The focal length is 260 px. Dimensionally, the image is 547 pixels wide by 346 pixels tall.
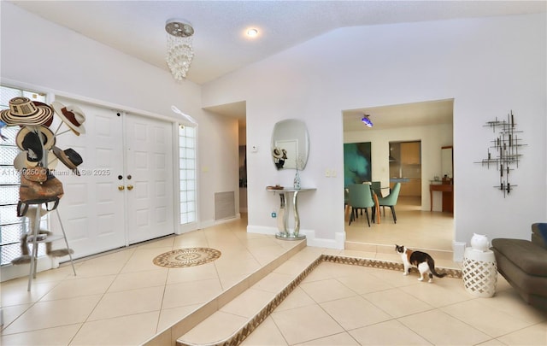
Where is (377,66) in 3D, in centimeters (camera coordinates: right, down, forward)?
(145, -149, 359)

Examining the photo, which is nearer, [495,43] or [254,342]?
[254,342]

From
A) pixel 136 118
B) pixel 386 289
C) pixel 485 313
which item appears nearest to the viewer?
pixel 485 313

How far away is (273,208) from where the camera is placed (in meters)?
4.37

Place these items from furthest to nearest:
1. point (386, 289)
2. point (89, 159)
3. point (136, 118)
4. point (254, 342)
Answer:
point (136, 118)
point (89, 159)
point (386, 289)
point (254, 342)

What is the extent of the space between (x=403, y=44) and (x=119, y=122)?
4064 mm

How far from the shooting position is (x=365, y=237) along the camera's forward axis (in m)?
4.10

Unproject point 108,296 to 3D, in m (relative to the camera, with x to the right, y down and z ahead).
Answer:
(-1.41, 1.05, 2.20)

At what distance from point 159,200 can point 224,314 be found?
2706 millimetres

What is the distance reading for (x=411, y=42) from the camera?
3.42 m

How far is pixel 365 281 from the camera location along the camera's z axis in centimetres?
290

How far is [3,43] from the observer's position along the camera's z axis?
8.34 ft

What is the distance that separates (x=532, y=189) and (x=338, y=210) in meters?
2.23

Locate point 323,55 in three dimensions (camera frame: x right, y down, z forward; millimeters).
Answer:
(759, -1790, 3914)

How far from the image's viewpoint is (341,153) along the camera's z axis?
381cm

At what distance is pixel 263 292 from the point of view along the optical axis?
2.48 m

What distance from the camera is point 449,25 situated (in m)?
3.24

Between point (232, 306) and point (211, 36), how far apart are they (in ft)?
10.9

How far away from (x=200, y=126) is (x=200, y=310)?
370cm

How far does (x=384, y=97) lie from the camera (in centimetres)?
356

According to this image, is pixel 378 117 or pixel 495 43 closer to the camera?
pixel 495 43

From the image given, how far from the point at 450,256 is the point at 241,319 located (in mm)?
2838
